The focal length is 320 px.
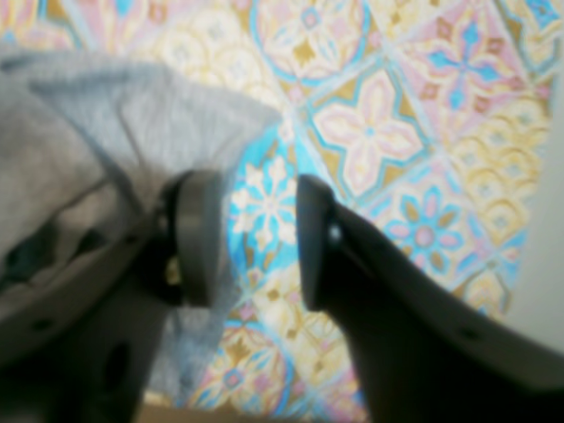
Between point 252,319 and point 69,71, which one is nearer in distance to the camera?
point 69,71

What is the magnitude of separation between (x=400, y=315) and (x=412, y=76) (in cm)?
23.2

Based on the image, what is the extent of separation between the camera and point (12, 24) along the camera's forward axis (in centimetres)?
18.3

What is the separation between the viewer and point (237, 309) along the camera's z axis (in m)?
0.228

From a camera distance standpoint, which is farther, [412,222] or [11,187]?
[412,222]

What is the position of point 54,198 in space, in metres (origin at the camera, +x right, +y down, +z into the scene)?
(-0.136, -0.008, 0.180)

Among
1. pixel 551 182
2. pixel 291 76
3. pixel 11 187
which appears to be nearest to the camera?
pixel 11 187

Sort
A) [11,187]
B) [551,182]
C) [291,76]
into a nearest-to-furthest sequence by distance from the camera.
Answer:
[11,187]
[291,76]
[551,182]

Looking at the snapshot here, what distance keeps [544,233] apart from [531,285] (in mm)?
44

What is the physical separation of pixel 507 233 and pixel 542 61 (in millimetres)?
141

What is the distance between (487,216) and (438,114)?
9.1 cm

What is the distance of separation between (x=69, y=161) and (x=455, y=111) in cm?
27.5

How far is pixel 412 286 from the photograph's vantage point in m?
0.069

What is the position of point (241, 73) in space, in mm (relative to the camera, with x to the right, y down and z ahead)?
(-28, -95, 219)

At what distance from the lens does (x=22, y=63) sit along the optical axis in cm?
17.8

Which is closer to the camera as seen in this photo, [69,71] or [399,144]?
[69,71]

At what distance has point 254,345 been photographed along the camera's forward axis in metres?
0.233

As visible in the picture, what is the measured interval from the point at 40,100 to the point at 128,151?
0.063 meters

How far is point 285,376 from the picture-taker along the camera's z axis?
24.0cm

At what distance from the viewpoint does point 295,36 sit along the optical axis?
227mm

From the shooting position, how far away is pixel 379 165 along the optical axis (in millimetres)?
247

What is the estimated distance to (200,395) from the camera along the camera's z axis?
226 millimetres

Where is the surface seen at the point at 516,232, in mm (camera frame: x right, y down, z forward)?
(190, 18, 280)
